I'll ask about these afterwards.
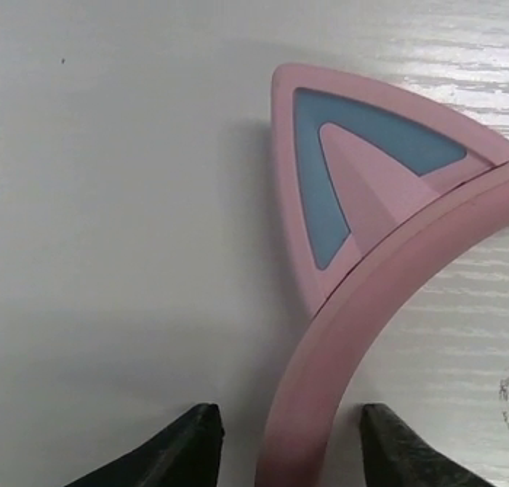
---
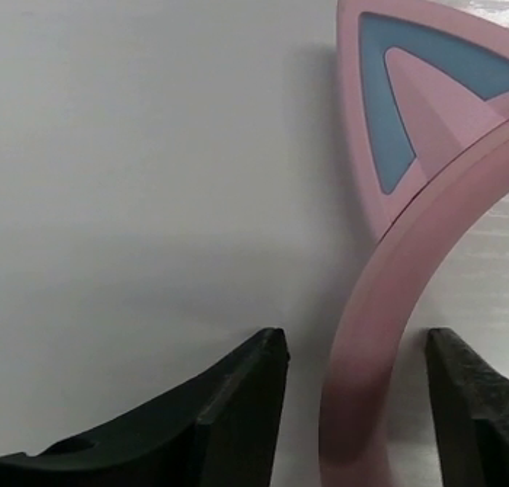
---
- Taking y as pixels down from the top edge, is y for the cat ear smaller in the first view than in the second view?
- No
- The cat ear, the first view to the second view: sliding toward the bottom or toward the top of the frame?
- Toward the top
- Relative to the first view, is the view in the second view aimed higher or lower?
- Lower
